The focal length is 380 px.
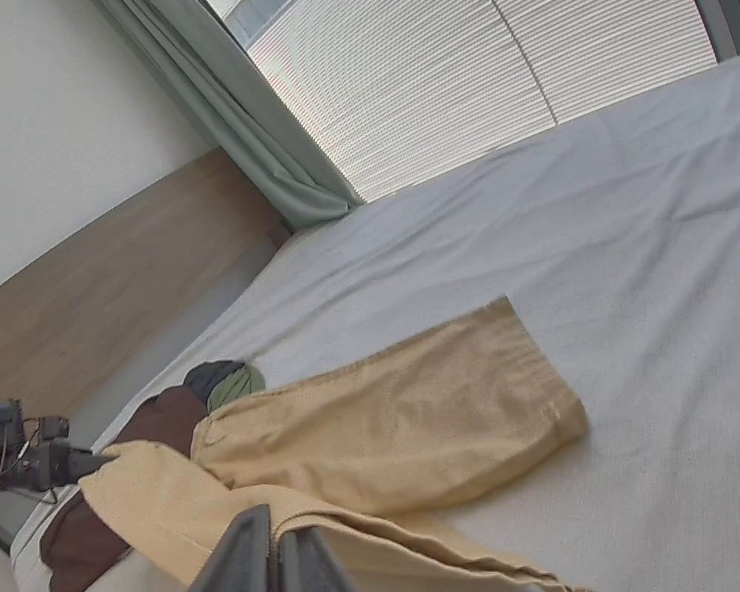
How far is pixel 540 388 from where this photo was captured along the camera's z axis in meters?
0.330

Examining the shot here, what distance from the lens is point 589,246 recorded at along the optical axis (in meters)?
0.482

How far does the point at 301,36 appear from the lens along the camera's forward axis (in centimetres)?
117.1

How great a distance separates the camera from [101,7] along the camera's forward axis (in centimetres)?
108.7

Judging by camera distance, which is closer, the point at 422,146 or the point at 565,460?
the point at 565,460

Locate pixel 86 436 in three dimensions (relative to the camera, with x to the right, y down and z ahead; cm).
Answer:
(-73.3, 37.7, 78.9)

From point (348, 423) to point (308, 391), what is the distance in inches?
3.78

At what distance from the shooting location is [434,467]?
0.299 m

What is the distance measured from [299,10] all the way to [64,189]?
3.216ft

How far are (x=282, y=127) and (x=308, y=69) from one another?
0.747 feet

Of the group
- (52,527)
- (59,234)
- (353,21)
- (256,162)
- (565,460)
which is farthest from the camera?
(256,162)

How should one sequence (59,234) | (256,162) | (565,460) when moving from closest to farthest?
1. (565,460)
2. (59,234)
3. (256,162)

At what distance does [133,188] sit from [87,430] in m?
0.798

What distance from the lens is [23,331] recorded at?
0.726 m

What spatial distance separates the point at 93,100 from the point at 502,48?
52.77 inches

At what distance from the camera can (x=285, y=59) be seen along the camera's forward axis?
48.48 inches

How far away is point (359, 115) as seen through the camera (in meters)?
1.271

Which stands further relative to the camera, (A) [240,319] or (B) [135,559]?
(A) [240,319]

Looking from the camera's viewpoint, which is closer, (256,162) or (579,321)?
(579,321)

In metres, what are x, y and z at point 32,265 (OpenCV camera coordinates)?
(-0.910, -0.096, 0.784)

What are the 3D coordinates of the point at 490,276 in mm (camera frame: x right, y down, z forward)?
(173, -27, 551)

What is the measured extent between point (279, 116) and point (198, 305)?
71.7 cm

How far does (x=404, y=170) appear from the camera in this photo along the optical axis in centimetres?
133.2
